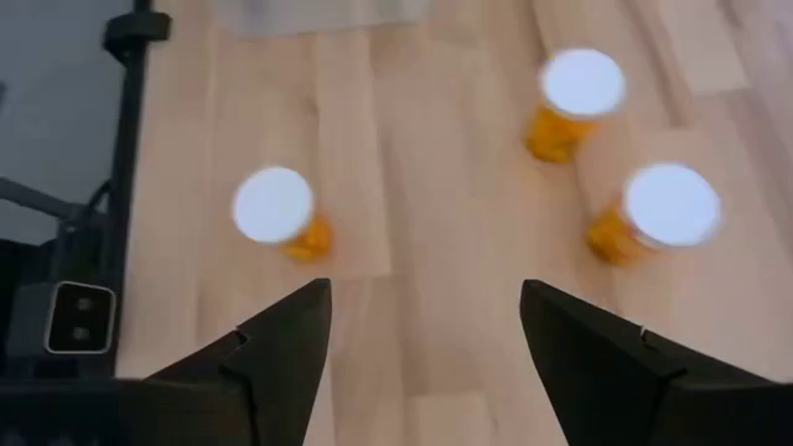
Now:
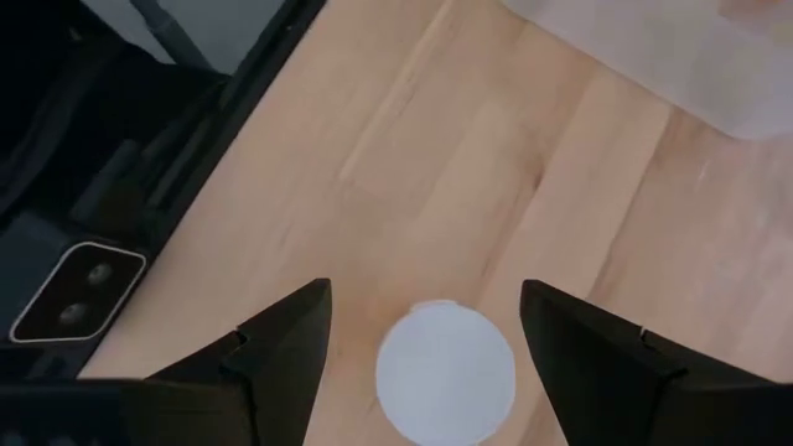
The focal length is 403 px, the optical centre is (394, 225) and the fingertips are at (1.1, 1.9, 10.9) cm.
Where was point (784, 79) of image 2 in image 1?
out of view
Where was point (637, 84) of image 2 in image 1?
[340, 29]
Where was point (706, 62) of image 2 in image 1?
out of view
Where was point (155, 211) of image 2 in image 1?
[107, 270]
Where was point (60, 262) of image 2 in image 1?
[53, 298]
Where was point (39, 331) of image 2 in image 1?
[64, 346]
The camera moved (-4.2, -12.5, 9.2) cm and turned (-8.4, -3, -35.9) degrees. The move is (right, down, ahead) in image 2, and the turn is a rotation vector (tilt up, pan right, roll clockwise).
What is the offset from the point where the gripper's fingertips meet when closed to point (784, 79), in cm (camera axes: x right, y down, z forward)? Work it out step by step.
Match in image 1: out of view, so can't triangulate
Depth by eye: about 18.1 cm
Right of the camera: about 17.7 cm
Down from the camera: about -6.6 cm
Offset = (right, down, depth) - fingertips = (17.7, -6.6, 18.1) - (1.1, 1.9, 10.9) = (16.6, -8.5, 7.2) cm
Between the fingers? no
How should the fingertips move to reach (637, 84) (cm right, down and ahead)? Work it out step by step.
Match in image 1: (340, 29)
Lens distortion: small
With the camera's turn undone = (340, 29) rotated by (8.4, 3, 35.9) degrees = (512, -34)
Parallax in x = 512 - 637 = -125 px
Pixels from centre = 512 - 394 = 118 px
Depth = (focal length * move right - pixels from centre * move ahead) / parallax = (403 * (-4.2) - 118 * 9.2) / (-125) = (-1692.6 - 1085.6) / (-125) = -2778.2 / (-125) = 22.2 cm
Right of the camera: about 13.6 cm
Down from the camera: about -7.8 cm
Offset = (right, down, depth) - fingertips = (13.6, -7.8, 22.2) - (1.1, 1.9, 10.9) = (12.5, -9.7, 11.3) cm
Between the fingers? no
